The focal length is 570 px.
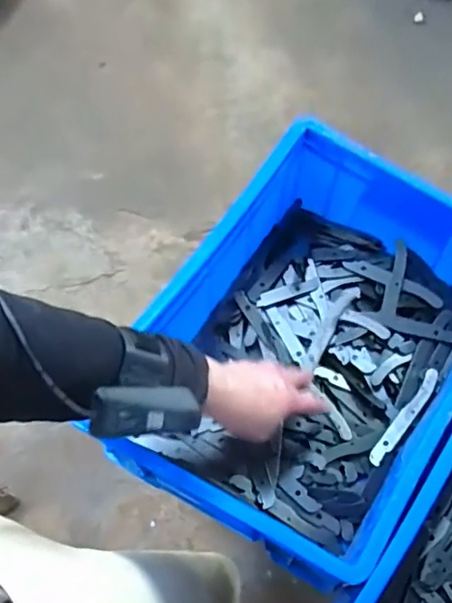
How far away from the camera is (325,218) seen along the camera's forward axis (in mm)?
739

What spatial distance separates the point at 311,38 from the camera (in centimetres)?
188.6

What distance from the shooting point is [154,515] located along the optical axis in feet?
3.887

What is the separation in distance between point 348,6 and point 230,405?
1.789 m

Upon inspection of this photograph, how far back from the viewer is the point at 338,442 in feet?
1.918

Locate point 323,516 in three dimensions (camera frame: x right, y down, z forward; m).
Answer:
(0.100, 0.221, 0.535)

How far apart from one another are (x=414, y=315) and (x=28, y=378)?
1.521 feet

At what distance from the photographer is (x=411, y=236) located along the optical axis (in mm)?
668

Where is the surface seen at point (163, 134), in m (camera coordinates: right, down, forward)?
(-0.168, -0.431, 1.809)

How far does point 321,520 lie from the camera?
1.754ft

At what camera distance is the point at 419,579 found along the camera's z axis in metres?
0.485

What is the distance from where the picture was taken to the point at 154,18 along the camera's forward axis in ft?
6.635

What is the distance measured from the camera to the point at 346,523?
21.52 inches

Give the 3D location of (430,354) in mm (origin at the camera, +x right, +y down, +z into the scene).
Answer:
(231, 67, 628)

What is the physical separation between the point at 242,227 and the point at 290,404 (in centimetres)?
20.3
